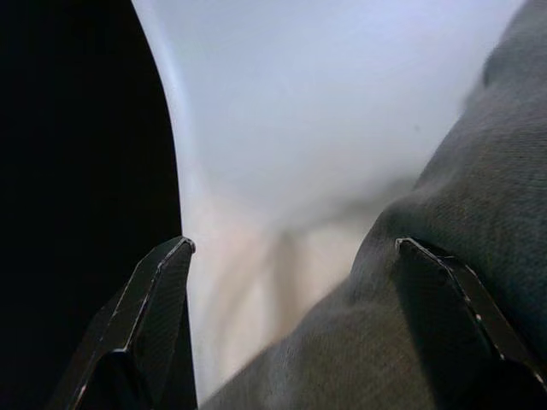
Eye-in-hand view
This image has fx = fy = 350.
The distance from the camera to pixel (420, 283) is 9.6 cm.
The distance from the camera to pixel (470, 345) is 7.4 cm.
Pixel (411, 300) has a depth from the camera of 10.0 cm.
